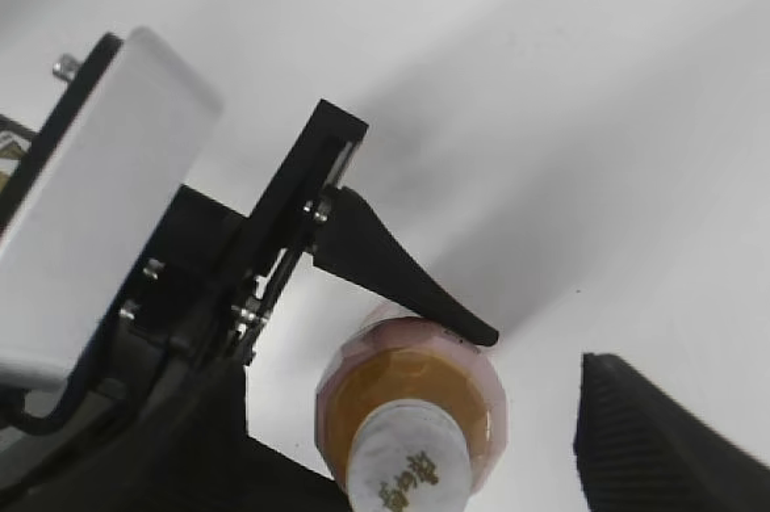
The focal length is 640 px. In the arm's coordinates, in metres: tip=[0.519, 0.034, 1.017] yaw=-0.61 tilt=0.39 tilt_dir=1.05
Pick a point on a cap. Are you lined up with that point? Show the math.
Cap: at (406, 475)
Spot straight below the gripper: (421, 343)
Error right in the image ≈ -0.003 m
Error up in the image ≈ -0.023 m
Image right, in the arm's axes = (cos(yaw), sin(yaw)) = (cos(-0.61), sin(-0.61)) = (0.820, -0.573)
Image up, in the arm's axes = (-sin(yaw), cos(yaw)) = (0.573, 0.820)
Move = error right × image right + error up × image up = -0.003 × (0.820, -0.573) + (-0.023) × (0.573, 0.820) = (-0.016, -0.017) m
Target = tip + move = (0.519, 0.034) + (-0.016, -0.017) = (0.503, 0.017) m
Distance to move = √((-0.016)² + (-0.017)²) = 0.023 m
Lined up (within 0.02 m)? 0.023 ≥ 0.02, so no
